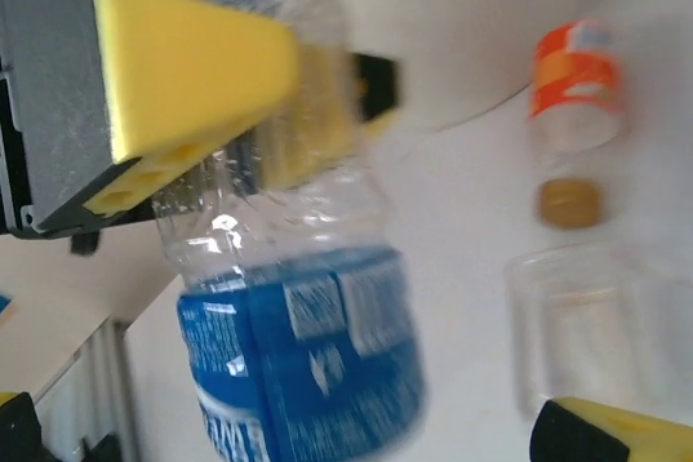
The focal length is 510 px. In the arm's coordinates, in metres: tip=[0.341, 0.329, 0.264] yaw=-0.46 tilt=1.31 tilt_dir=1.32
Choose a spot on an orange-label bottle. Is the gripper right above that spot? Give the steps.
Orange-label bottle: pixel (574, 83)
Going straight down, the gripper lands: below the picture
Gap right in the picture ≈ 0.104 m
Gap up in the picture ≈ 0.278 m
Picture right, in the arm's axes = (cos(yaw), sin(yaw)) = (cos(-0.46), sin(-0.46)) = (0.896, -0.444)
Picture up, in the arm's axes = (-sin(yaw), cos(yaw)) = (0.444, 0.896)
Move = gap right · picture right + gap up · picture up = 0.104 · (0.896, -0.444) + 0.278 · (0.444, 0.896) = (0.217, 0.203) m
Goal = tip + move = (0.341, 0.329) + (0.217, 0.203) = (0.558, 0.532) m
Distance to move = √(0.217² + 0.203²) = 0.297 m
Lined up (within 0.02 m)? 0.297 ≥ 0.02, so no
